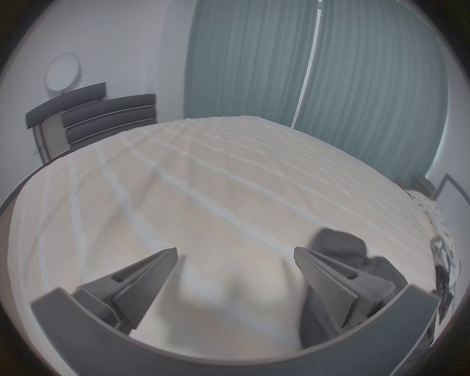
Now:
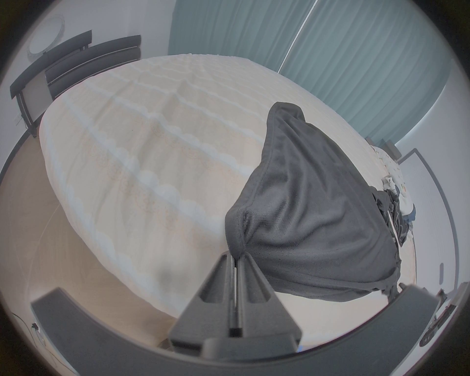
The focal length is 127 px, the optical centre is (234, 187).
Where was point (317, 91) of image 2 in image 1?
[338, 140]
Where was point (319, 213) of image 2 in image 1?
out of view
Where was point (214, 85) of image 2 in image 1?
[177, 211]
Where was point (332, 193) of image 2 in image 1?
out of view
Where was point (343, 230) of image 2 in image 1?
out of view
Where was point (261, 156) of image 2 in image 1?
out of view
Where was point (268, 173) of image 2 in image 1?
out of view
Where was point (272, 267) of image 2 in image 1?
out of view
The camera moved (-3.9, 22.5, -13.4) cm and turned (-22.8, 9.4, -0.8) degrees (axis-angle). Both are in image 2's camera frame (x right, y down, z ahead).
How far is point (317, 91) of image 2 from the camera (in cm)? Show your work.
Match in image 1: (338, 140)
Lens distortion: too large to triangulate
Depth by eye ≈ 102.1 cm
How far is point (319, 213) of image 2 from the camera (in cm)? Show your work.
Match in image 1: out of view, so can't triangulate
Depth by eye ≈ 14.5 cm
